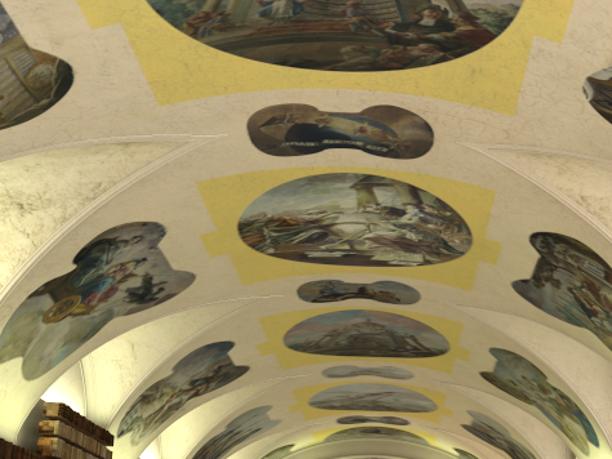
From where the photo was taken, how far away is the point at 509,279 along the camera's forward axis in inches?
761

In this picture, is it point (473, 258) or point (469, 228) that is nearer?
point (469, 228)

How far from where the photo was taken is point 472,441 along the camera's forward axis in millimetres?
37236

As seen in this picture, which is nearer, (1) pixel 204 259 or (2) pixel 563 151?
(2) pixel 563 151

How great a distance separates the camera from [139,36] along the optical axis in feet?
40.3

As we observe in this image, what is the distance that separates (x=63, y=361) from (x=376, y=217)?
6.00 metres

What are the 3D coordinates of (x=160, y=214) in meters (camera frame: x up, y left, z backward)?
(0.21, 2.11, -16.99)

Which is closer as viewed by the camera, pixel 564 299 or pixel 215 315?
pixel 564 299

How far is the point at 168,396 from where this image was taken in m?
25.9

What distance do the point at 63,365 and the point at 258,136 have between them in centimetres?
695

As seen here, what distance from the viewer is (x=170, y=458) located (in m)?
31.5

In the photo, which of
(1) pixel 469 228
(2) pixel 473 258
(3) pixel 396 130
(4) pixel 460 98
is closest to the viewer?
(4) pixel 460 98

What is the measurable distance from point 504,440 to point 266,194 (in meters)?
18.1

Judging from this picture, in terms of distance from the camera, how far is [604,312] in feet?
59.0

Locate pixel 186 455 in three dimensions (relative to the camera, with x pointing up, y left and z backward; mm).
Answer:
(-6141, 3223, -31367)

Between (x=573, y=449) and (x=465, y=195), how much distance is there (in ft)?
40.1

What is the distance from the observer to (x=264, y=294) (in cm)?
2214

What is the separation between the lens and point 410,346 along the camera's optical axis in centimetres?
2647

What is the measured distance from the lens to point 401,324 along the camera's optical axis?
2461 centimetres

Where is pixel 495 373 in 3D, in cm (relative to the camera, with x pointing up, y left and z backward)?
(-333, -439, -2615)

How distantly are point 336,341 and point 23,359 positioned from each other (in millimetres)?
9610

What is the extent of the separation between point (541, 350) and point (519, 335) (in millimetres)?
585

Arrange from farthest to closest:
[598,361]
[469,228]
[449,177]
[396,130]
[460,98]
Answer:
1. [598,361]
2. [469,228]
3. [449,177]
4. [396,130]
5. [460,98]
